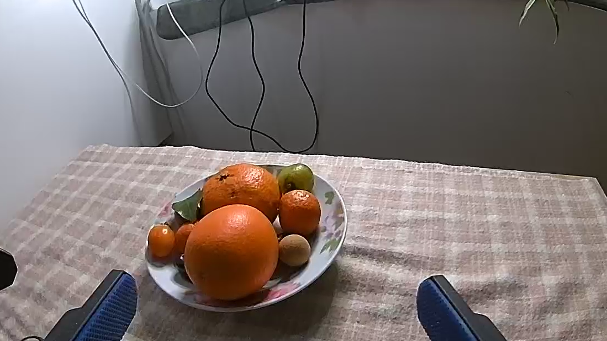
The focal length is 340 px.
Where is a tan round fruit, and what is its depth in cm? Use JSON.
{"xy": [293, 249], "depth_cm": 25.2}
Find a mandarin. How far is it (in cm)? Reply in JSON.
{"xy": [300, 211], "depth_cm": 27.5}
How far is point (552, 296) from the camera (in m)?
0.195
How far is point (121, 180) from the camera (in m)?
0.447
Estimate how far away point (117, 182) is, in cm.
44.5
